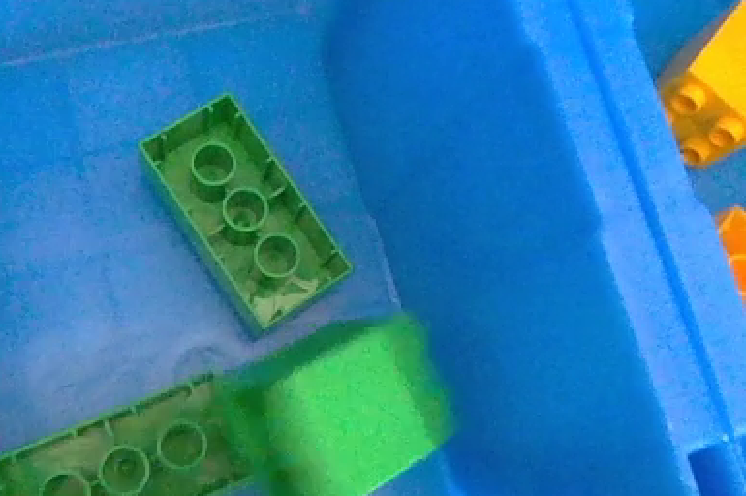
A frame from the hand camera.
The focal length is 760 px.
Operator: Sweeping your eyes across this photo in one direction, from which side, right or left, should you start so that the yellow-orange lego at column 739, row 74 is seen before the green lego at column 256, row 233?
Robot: right
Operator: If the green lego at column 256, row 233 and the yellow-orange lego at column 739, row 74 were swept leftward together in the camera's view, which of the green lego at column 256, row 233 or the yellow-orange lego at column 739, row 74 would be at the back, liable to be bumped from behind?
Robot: the yellow-orange lego
